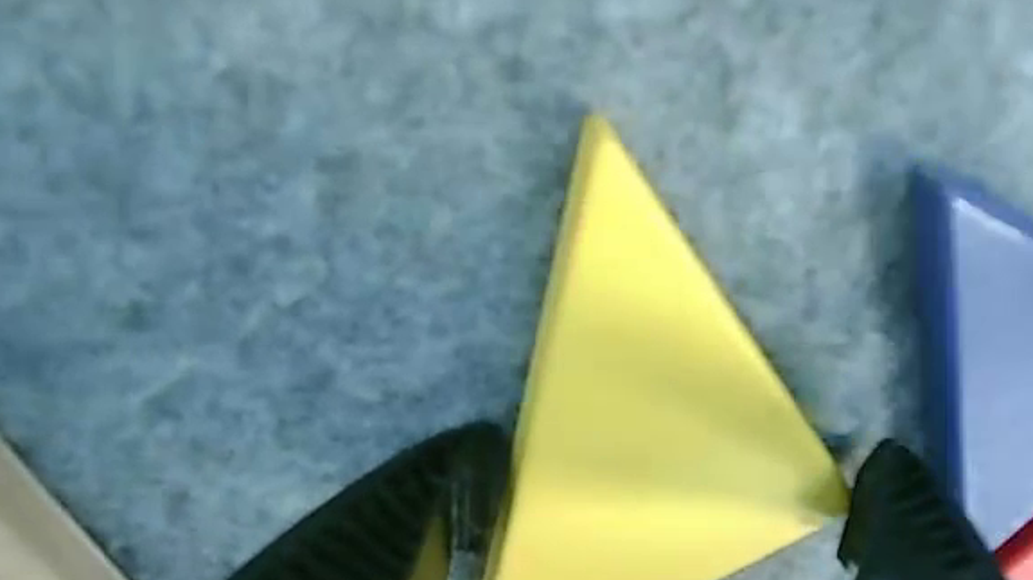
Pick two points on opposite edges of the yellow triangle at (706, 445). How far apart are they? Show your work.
Actual size ≈ 4.5 cm
Edge pixels: (519, 405), (841, 474)
Apparent size = √((841 − 519)² + (474 − 405)²) = 329 px
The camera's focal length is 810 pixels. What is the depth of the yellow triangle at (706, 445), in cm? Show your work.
Depth = focal length × actual size / apparent size = 810 × 4.5 / 329 = 11.1 cm
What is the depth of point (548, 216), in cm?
9.6
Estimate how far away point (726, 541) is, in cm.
11.4
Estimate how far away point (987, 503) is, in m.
0.113
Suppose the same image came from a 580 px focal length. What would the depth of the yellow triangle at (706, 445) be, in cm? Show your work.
Depth = focal length × actual size / apparent size = 580 × 4.5 / 329 = 7.9 cm
